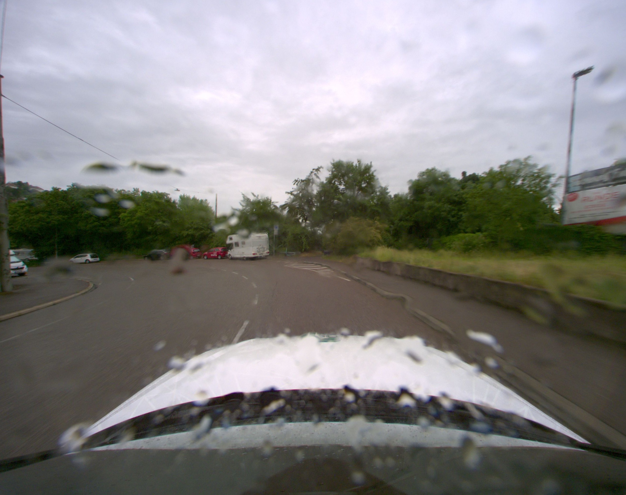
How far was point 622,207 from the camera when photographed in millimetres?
11264

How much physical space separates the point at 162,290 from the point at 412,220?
24.3 m

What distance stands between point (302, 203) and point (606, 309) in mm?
28735

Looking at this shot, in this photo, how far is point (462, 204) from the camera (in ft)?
72.6

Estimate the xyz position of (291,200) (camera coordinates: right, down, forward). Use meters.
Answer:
(-3.71, -6.45, 33.68)

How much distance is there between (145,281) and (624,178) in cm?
2681

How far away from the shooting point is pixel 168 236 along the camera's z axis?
39.1m

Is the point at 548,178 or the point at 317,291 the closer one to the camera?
the point at 317,291

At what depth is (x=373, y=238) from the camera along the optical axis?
17782 millimetres

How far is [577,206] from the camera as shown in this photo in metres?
13.0

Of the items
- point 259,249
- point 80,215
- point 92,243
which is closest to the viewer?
point 259,249

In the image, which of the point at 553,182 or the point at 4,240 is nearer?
the point at 4,240

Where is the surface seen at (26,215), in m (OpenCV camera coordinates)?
(-47.14, -4.90, 37.92)

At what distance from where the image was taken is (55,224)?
35525 mm

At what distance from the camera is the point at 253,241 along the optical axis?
83.8ft

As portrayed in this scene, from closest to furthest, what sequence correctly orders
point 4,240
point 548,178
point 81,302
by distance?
point 81,302 < point 4,240 < point 548,178

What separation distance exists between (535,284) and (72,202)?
55632mm

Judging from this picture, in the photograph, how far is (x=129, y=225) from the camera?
37.9 m

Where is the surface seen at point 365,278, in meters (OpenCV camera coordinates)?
(1.95, 1.28, 9.50)

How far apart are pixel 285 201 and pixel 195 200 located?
4541 centimetres

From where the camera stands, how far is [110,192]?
41599 millimetres

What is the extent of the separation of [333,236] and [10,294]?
19161mm

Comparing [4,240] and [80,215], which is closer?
[4,240]
